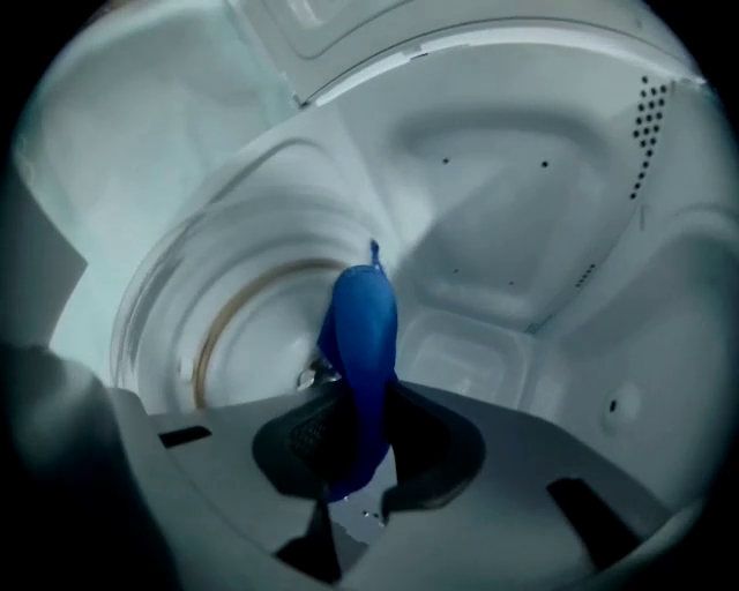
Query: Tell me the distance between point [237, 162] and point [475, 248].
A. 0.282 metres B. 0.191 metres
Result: B
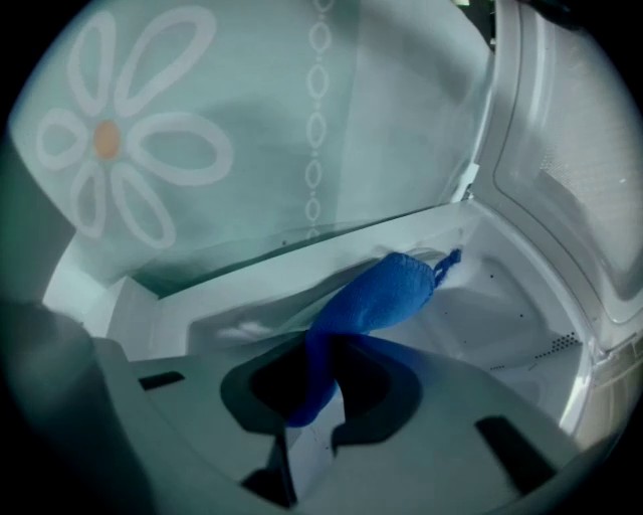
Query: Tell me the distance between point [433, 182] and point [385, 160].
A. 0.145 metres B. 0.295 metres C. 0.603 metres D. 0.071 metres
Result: D
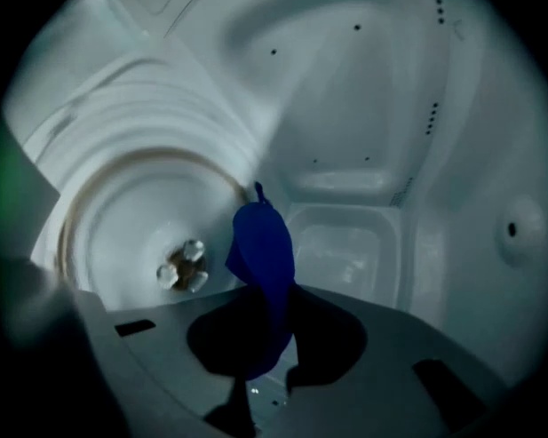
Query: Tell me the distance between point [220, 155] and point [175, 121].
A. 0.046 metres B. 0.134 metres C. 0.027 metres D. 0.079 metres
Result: A
